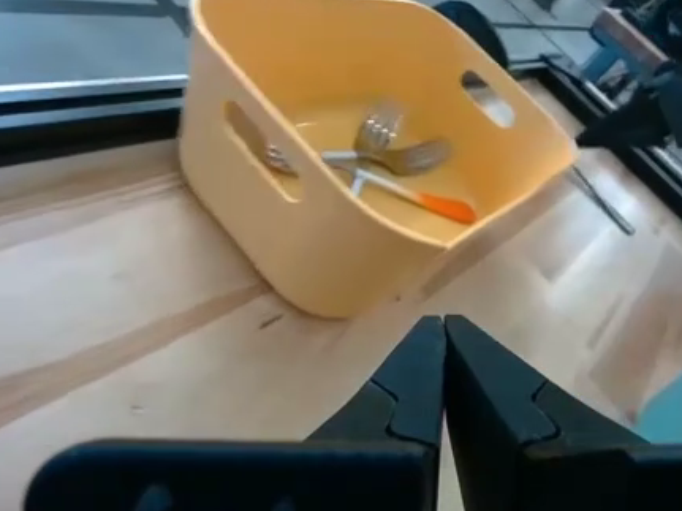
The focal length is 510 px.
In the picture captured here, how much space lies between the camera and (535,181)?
29.6 cm

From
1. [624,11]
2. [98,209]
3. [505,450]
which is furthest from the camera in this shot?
[624,11]

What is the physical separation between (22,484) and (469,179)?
11.20 inches

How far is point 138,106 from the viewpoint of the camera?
24.0 centimetres

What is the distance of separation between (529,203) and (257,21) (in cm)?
25.6

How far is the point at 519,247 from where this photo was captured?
35.2 centimetres

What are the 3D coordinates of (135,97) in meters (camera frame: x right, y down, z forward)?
(-0.093, -0.072, 0.244)

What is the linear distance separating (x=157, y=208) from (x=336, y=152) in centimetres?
11.5

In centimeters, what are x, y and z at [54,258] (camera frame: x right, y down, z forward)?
(-10.3, 0.1, 19.7)

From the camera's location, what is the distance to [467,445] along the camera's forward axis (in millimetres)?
81

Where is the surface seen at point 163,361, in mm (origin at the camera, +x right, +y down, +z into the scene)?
(-62, 38, 191)

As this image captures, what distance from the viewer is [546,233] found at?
1.255ft

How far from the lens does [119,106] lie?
23.6cm

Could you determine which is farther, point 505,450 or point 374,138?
point 374,138

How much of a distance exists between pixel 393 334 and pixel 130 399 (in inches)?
4.66

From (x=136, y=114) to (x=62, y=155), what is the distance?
3.5cm

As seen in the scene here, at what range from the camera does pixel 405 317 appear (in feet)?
0.848

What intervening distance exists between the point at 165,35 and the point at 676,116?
1871mm

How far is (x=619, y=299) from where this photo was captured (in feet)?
1.221

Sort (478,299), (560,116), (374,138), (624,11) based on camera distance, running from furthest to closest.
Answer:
(624,11), (560,116), (374,138), (478,299)

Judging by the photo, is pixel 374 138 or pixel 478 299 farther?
pixel 374 138

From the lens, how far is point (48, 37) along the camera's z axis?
62.72 inches

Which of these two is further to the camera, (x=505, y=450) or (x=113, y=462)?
(x=505, y=450)
